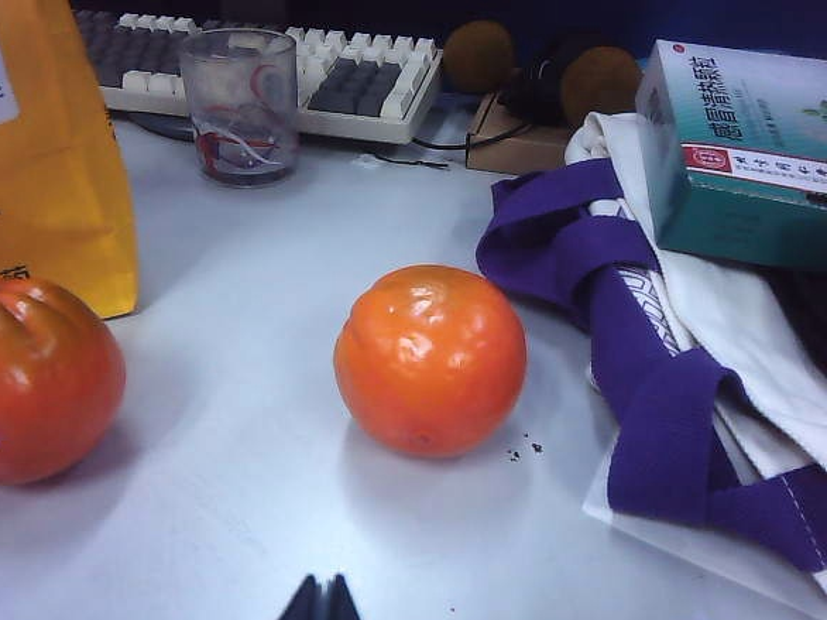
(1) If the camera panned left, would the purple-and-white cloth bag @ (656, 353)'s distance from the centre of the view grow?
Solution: Yes
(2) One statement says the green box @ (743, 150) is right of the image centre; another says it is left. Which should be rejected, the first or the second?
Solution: The second
